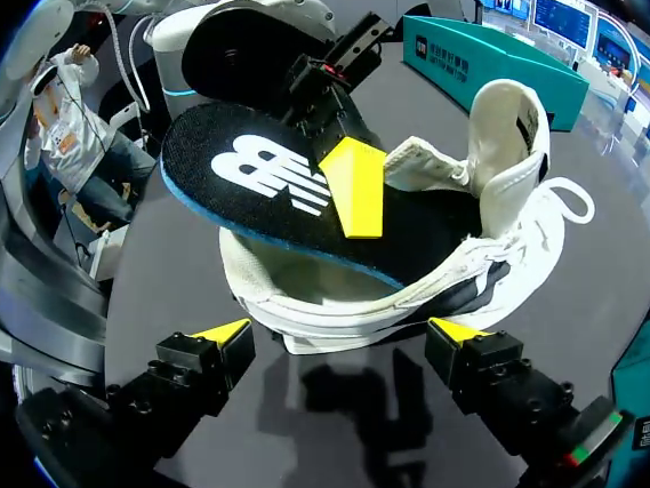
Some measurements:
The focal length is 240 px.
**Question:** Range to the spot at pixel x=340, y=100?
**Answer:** Approx. 4.0 inches.

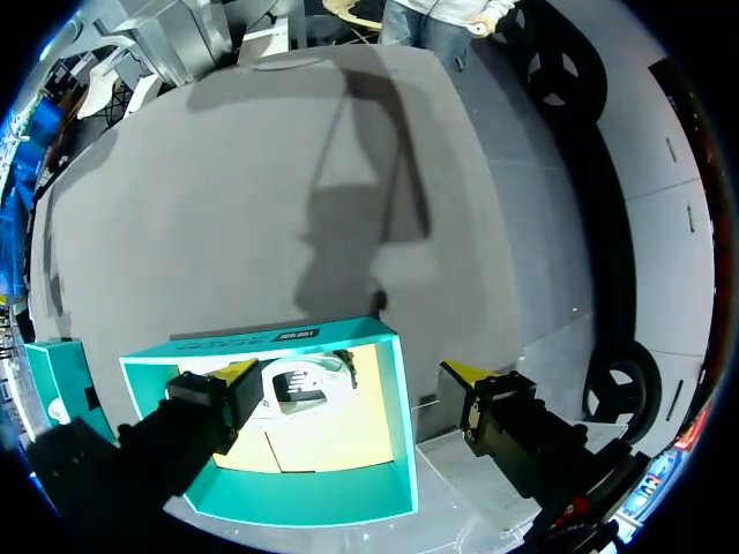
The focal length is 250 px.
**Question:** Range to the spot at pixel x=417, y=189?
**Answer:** Approx. 15.3 inches.

